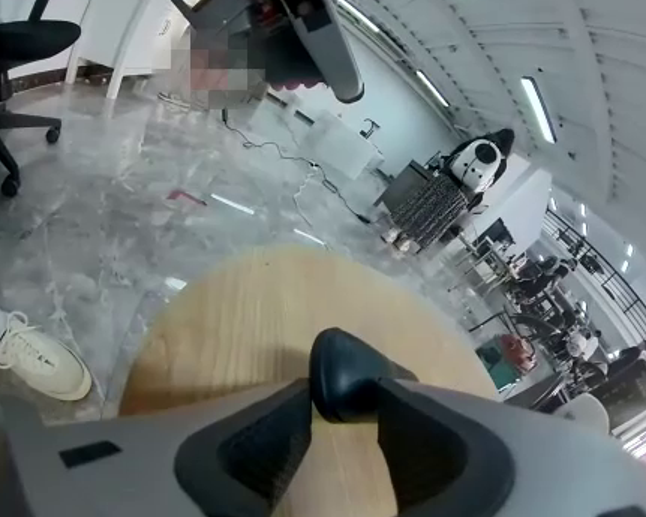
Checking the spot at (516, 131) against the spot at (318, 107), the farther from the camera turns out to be the spot at (318, 107).
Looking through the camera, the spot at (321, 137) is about 2.94 meters away.
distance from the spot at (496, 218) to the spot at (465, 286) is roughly 1.95 meters
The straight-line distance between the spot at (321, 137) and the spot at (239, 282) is 3.25 meters.
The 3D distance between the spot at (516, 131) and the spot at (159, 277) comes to 5.73 meters.
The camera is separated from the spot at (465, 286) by 3.02 meters.
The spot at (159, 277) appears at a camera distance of 0.59 meters.
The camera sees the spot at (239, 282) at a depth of 0.17 meters.
